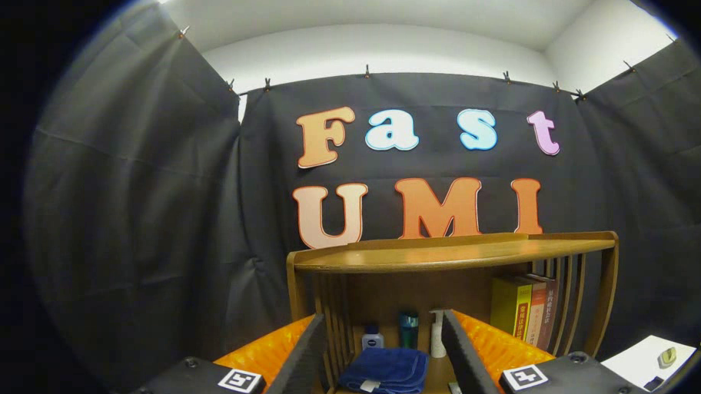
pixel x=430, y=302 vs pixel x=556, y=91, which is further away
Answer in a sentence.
Pixel x=556, y=91 is further.
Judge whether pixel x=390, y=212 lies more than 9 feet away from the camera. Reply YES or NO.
NO
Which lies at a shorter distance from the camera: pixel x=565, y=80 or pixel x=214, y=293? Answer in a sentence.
Pixel x=214, y=293 is nearer.
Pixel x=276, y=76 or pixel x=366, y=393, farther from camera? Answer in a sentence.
Pixel x=276, y=76 is more distant.
